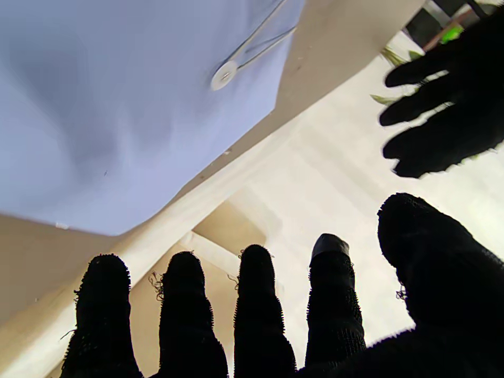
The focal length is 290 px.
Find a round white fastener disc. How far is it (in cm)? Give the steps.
Position in the image: (225, 74)
Edge pixels: (211, 88), (236, 62)
Size in pixels = √((236 − 211)² + (88 − 62)²) = 36 px
Actual size ≈ 2.9 cm
Distance = focal length × actual size ÷ size in pixels = 290 × 2.9 ÷ 36 = 23.4 cm
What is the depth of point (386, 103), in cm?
81.3
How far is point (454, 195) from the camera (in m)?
0.721
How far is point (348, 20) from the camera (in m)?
0.388
